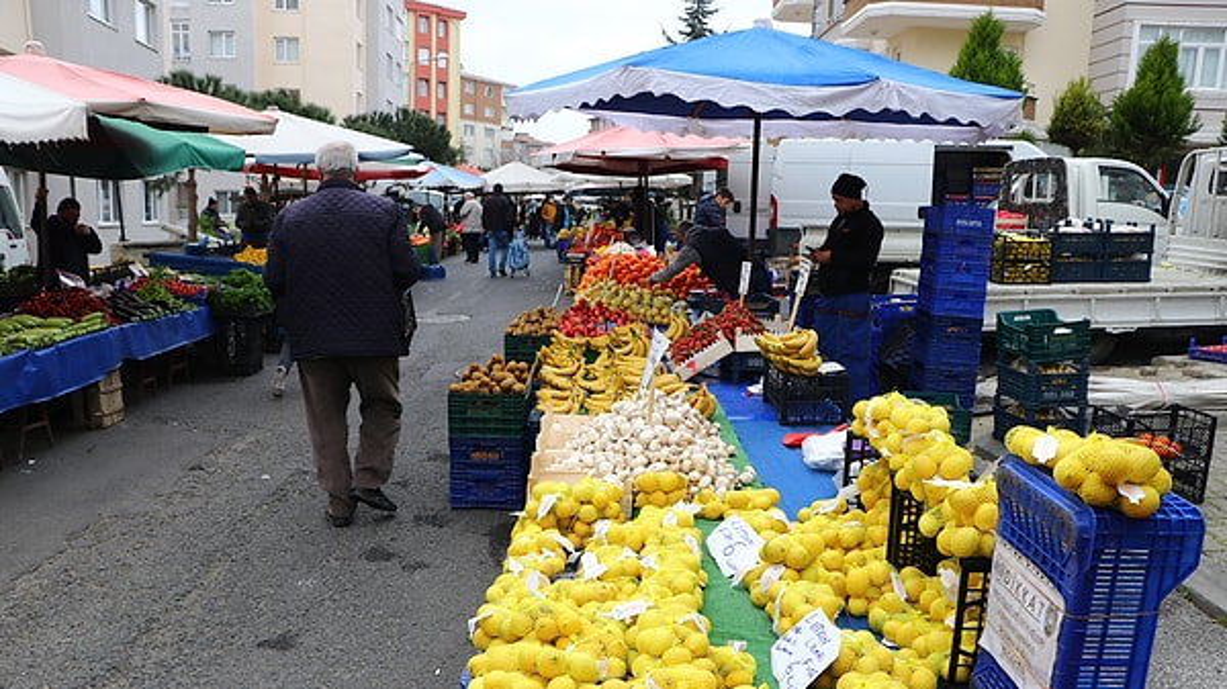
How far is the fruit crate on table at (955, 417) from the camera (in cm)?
480.1
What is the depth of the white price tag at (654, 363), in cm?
442.6
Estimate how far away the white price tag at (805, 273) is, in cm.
595.9
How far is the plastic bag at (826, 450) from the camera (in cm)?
453.9
